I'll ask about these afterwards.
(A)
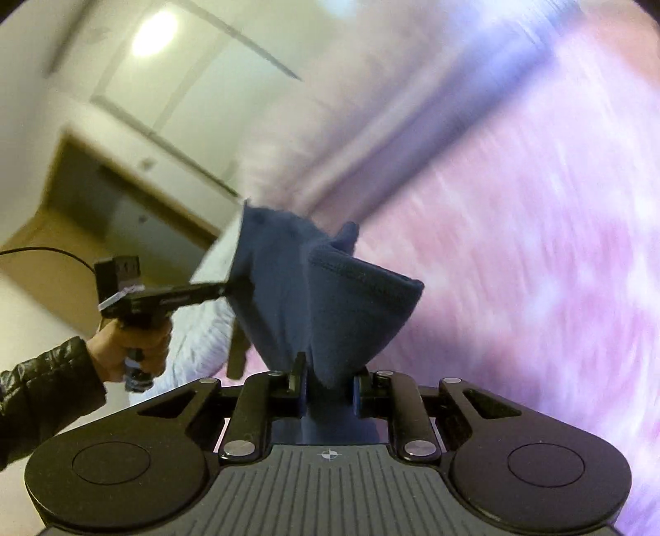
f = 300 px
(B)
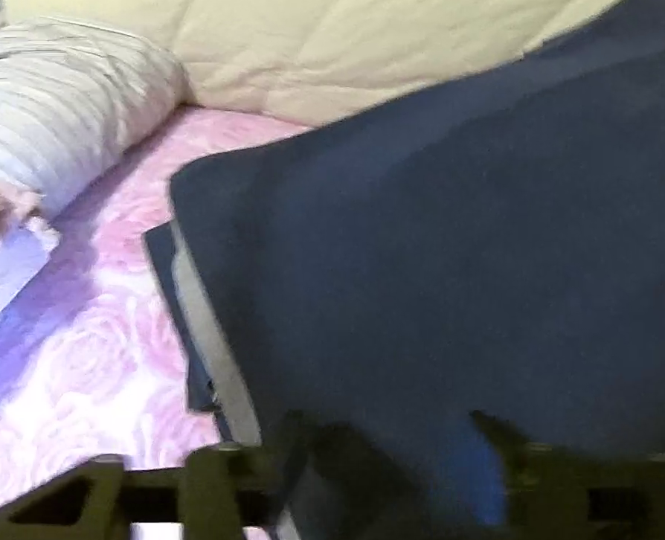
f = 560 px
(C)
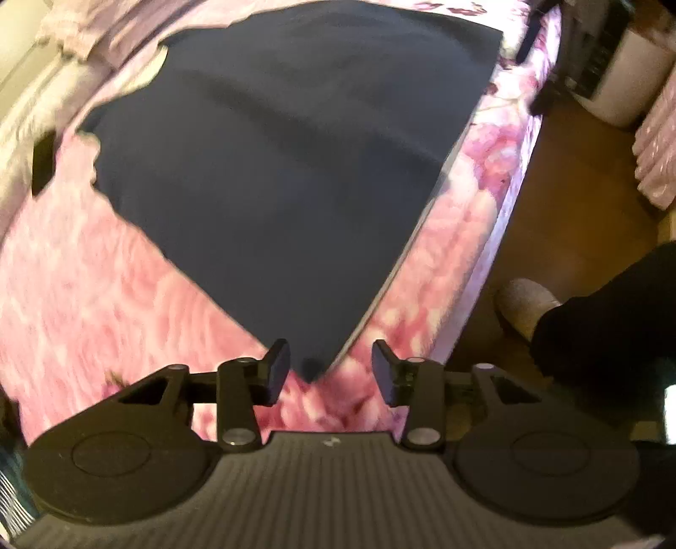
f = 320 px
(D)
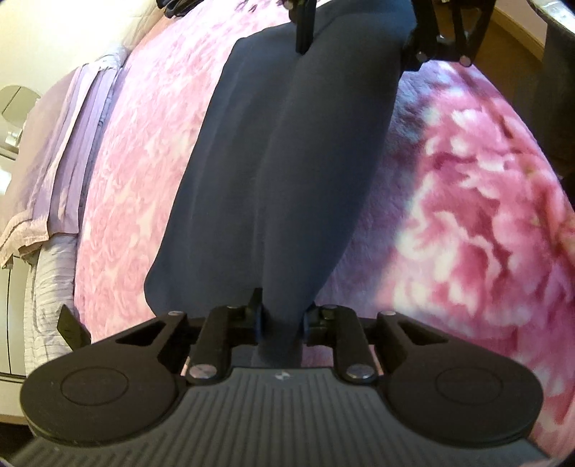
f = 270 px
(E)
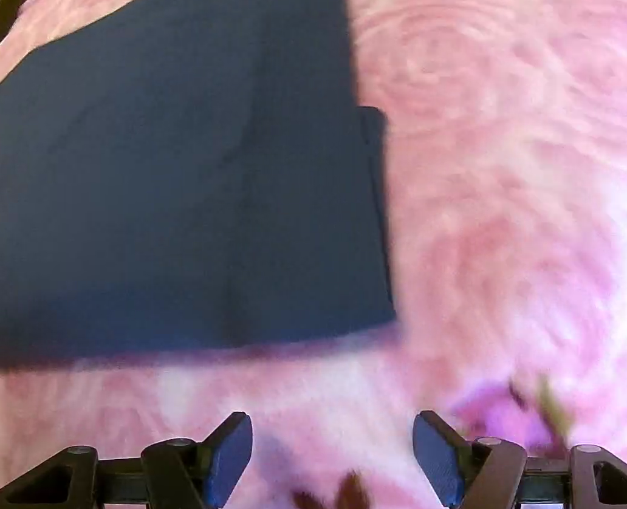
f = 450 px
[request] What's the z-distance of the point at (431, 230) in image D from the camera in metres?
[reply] 0.132 meters.
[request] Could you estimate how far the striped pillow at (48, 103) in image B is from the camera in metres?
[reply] 0.677 meters.
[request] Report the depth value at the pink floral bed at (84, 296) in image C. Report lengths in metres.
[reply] 0.307 meters.
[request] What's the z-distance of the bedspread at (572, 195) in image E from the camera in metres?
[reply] 0.191 meters.
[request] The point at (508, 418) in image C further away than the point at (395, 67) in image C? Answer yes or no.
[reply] No.
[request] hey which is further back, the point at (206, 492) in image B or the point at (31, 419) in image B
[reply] The point at (31, 419) in image B.
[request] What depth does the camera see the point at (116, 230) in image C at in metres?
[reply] 0.323 meters.
